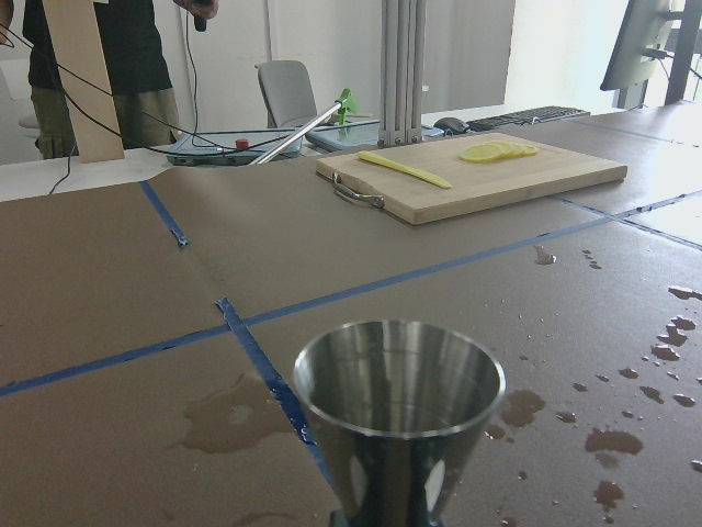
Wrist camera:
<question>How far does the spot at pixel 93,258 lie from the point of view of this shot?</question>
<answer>The spot at pixel 93,258 sits about 45.8 cm away.</answer>
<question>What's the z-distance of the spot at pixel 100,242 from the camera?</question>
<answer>49.1 cm or so.</answer>
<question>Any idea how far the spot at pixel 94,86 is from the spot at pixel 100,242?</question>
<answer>Around 79.1 cm, point to point.</answer>
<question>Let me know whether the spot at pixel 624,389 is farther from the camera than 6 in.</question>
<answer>yes</answer>
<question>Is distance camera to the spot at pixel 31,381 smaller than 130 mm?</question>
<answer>no</answer>
